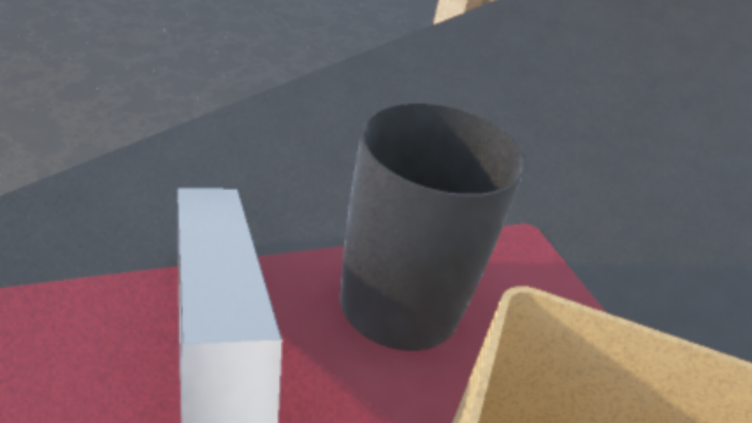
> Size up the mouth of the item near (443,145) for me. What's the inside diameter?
4 inches.
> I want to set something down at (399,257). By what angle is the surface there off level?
88°.
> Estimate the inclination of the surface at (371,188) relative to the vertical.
1°.
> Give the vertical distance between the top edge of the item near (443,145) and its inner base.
5 inches.
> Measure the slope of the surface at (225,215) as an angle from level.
20°.
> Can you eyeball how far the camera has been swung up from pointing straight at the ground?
53°.
